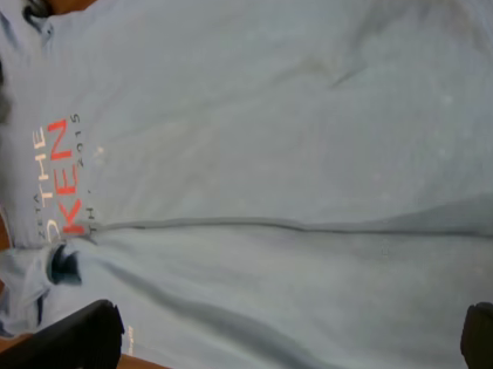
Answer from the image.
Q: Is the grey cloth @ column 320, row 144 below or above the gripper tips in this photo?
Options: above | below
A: above
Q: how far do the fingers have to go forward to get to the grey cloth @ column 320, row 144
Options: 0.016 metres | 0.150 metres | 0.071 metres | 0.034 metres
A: 0.150 metres
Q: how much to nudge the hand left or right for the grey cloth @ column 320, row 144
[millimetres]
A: Right by 16 millimetres
